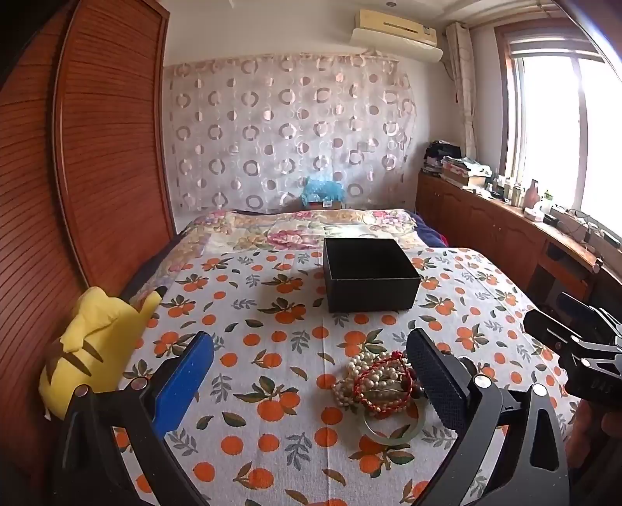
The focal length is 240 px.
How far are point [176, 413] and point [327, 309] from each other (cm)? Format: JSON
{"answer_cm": 29}
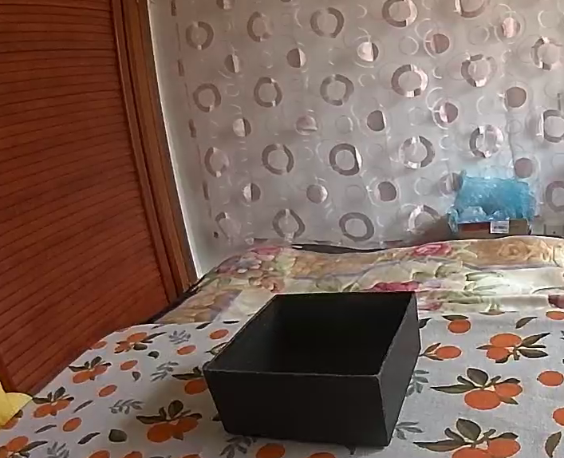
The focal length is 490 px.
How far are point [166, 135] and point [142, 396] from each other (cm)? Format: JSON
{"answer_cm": 220}
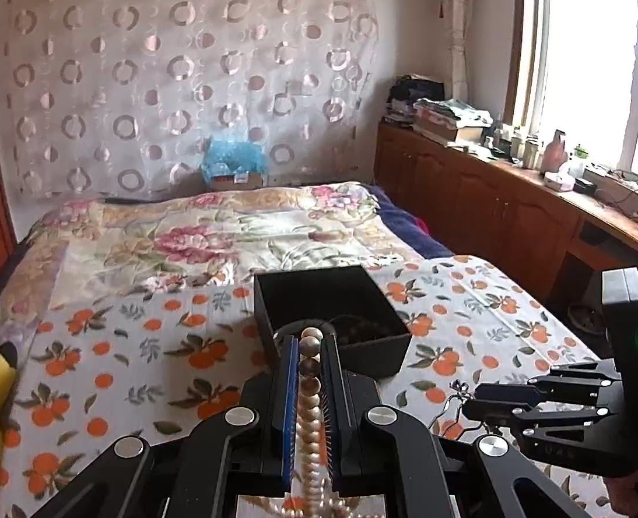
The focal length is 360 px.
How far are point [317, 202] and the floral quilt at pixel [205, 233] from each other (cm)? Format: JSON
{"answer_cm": 51}
